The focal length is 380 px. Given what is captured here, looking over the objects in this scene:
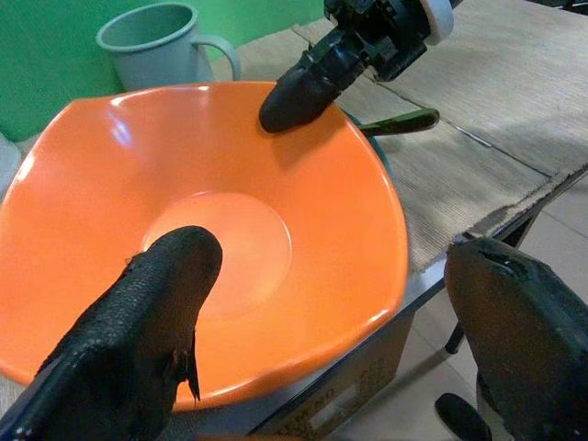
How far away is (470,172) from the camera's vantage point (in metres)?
0.263

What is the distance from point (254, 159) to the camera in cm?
25.1

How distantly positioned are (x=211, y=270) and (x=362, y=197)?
120mm

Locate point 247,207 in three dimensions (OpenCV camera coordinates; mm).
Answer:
(-33, -9, 249)

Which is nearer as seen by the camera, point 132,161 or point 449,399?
point 132,161

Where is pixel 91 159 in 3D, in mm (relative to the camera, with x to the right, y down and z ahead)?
(-128, -38, 232)

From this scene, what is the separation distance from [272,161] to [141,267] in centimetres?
18.2

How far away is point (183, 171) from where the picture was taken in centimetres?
25.7

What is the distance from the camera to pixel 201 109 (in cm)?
25.0

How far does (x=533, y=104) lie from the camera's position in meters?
0.304

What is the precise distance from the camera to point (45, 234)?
0.658 ft

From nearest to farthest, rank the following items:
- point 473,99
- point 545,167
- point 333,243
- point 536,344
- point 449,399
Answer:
point 536,344
point 333,243
point 545,167
point 473,99
point 449,399

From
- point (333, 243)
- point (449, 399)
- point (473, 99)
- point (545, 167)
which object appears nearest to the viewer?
point (333, 243)

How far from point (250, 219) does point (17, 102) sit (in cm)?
26.4

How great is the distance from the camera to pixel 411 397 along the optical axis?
31.30 inches

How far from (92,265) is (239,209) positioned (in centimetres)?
9.2

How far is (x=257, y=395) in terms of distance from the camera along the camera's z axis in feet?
0.433

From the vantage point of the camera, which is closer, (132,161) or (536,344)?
(536,344)

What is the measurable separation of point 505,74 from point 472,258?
322mm

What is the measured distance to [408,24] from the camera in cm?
18.4

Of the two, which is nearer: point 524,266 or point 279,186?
point 524,266

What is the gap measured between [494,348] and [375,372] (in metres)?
0.678

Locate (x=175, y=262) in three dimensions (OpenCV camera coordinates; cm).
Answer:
(-2.4, 0.8, 7.5)
